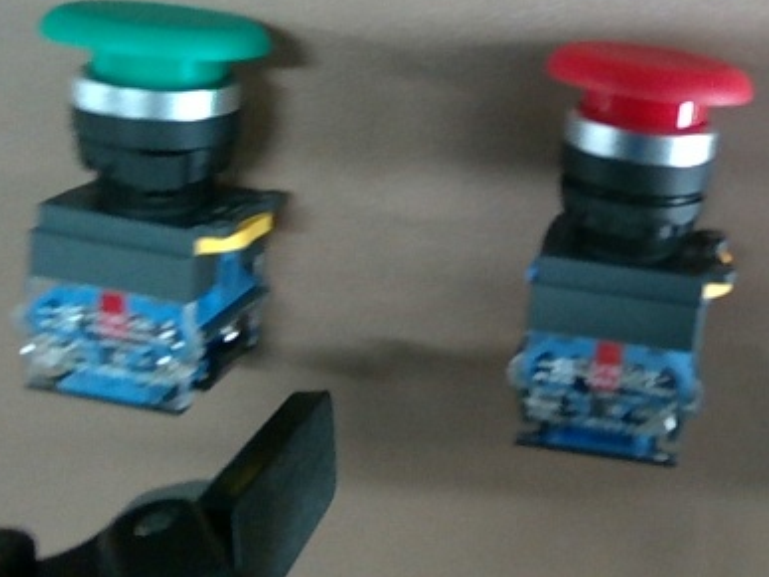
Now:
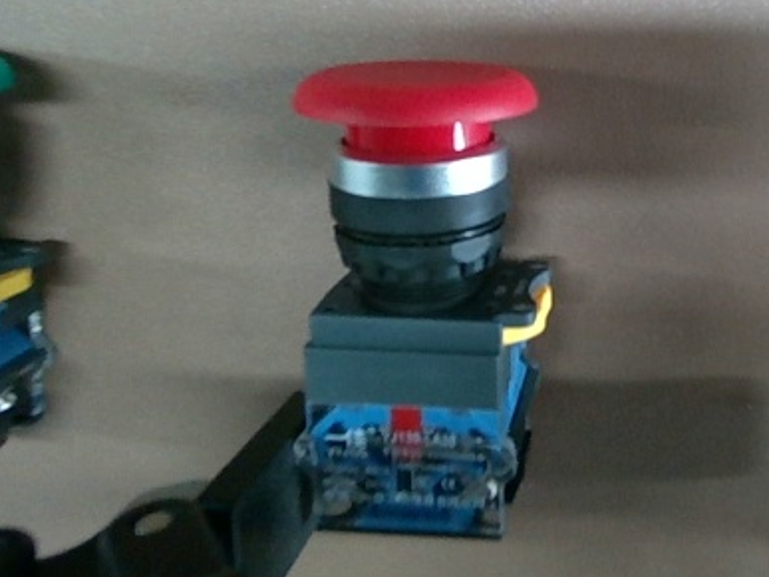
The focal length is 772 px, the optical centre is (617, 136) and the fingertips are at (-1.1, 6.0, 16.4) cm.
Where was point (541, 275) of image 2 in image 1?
[721, 243]
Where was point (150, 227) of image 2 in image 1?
[367, 183]
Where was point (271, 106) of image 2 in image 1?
[485, 79]
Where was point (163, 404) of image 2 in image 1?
[366, 341]
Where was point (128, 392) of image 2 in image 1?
[334, 329]
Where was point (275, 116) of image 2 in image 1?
[487, 88]
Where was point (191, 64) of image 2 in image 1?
[418, 39]
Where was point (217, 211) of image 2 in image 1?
[429, 171]
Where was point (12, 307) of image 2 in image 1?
[250, 248]
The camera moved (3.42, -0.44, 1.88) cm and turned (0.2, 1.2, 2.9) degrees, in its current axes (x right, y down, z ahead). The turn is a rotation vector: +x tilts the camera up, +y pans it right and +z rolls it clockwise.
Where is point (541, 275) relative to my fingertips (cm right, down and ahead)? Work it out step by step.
Same point in image 1: (721, 243)
Lens distortion: small
With the camera's turn undone = (721, 243) rotated by (-0.2, -1.2, -2.9) degrees = (710, 240)
Parallax in x = 710 − 541 = 169 px
Pixels from centre = 710 − 617 = 93 px
Depth = (focal length × move right − pixels from centre × move ahead) / parallax = (772 × 3.42 − 93 × 1.88) / 169 = (2640.24 − 174.84) / 169 = 2465.4 / 169 = 14.6 cm
Right of the camera = (x − centre x) × depth / focal length = (541 − 617) × 14.6 / 772 = -1.4 cm
Down from the camera = (y − centre y) × depth / focal length = (275 − 136) × 14.6 / 772 = 2.6 cm
From the fingertips = (right, down, depth) − fingertips = (-1.4, 2.6, 14.6) − (-1.1, 6.0, 16.4) = (-0.3, -3.4, -1.8) cm
Is that point where the fingertips would close? no
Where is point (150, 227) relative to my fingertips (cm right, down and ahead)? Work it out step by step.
Same point in image 1: (367, 183)
Lens distortion: small
With the camera's turn undone = (367, 183) rotated by (-0.2, -1.2, -2.9) degrees = (352, 199)
Parallax in x = 352 − 150 = 202 px
Pixels from centre = 352 − 617 = -265 px
Depth = (focal length × move right − pixels from centre × move ahead) / parallax = (772 × 3.42 − (-265) × 1.88) / 202 = (2640.24 − (-498.2)) / 202 = 3138.44 / 202 = 15.5 cm
Right of the camera = (x − centre x) × depth / focal length = (150 − 617) × 15.5 / 772 = -9.4 cm
Down from the camera = (y − centre y) × depth / focal length = (227 − 136) × 15.5 / 772 = 1.8 cm
From the fingertips = (right, down, depth) − fingertips = (-9.4, 1.8, 15.5) − (-1.1, 6.0, 16.4) = (-8.3, -4.2, -0.9) cm
Is that point where the fingertips would close? no
